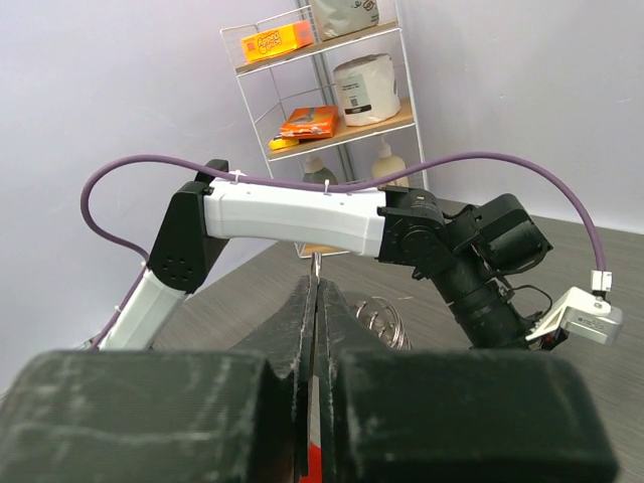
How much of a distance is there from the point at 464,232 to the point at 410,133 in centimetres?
56.8

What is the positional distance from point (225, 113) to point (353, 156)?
393 mm

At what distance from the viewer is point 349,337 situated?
89mm

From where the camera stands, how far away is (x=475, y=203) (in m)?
0.906

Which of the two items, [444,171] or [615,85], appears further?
[444,171]

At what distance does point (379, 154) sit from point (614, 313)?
61.3 cm

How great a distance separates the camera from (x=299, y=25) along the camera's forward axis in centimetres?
69.9

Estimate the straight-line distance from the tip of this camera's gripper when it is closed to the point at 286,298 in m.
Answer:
0.645

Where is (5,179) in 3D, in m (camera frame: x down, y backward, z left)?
(-0.109, -0.690, 0.563)

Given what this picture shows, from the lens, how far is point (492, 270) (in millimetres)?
390

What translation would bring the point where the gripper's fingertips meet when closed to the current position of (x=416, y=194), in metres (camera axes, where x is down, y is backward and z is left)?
(-0.066, -0.261, -0.099)

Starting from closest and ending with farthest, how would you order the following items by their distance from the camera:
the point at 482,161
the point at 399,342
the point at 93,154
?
the point at 399,342 < the point at 93,154 < the point at 482,161

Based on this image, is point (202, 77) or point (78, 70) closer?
point (78, 70)

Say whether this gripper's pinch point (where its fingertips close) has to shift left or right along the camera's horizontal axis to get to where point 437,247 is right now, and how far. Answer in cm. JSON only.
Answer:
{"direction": "right", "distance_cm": 11.0}

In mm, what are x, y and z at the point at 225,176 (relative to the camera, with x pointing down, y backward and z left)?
(-67, -407, 101)

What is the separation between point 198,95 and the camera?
0.865 meters

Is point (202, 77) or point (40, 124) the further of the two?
point (202, 77)

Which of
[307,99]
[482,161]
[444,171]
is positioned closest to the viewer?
[482,161]

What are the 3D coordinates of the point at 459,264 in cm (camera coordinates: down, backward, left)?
(2.2, -38.5, -13.3)

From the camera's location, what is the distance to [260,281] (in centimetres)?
86.2

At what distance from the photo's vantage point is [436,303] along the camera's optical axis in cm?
64.9

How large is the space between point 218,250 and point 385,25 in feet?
1.517

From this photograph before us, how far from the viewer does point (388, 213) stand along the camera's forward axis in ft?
1.204

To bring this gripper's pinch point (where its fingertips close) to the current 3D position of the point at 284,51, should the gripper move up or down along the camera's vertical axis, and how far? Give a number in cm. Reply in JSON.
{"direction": "up", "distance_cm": 35.1}

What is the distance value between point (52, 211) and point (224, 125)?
39.9 cm

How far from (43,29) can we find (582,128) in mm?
936

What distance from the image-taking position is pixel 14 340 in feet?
2.488
